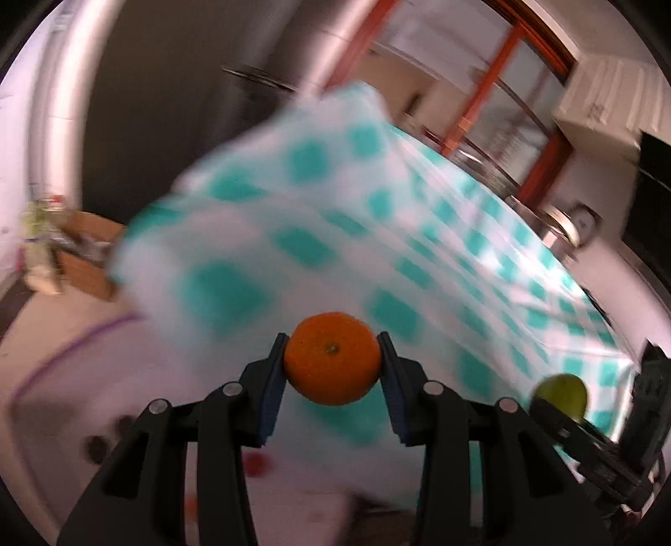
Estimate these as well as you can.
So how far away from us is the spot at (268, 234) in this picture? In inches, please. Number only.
9.7
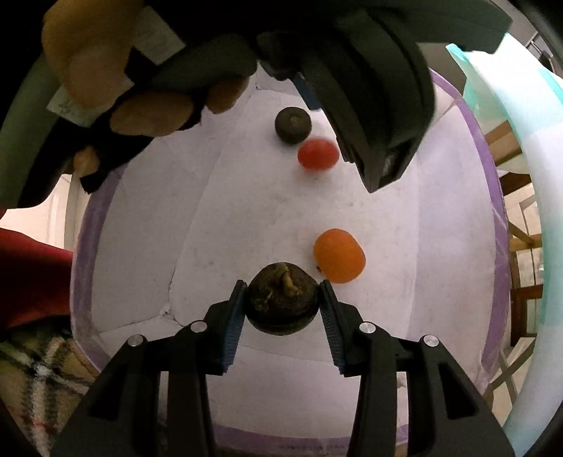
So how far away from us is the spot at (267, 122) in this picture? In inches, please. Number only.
9.0
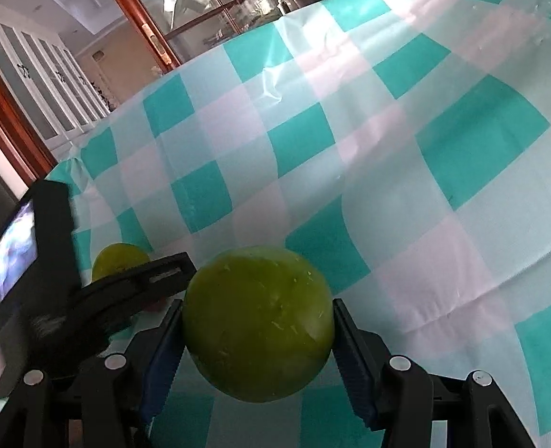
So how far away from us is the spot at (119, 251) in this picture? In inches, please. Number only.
10.1
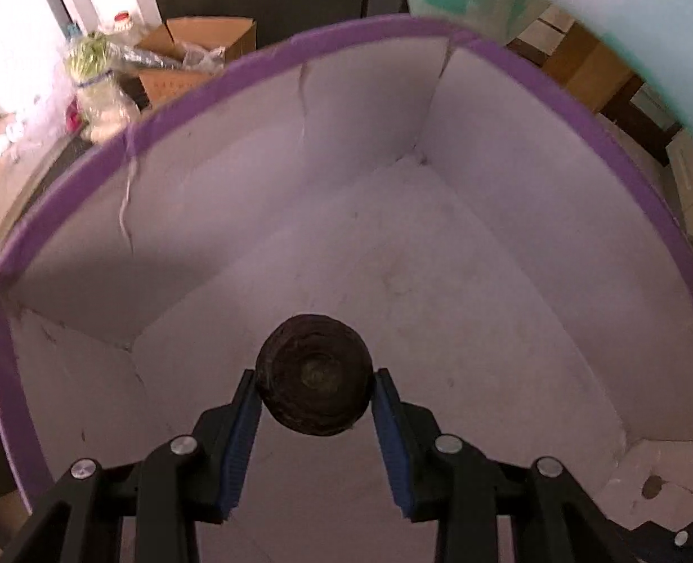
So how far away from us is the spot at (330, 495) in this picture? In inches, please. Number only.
6.5
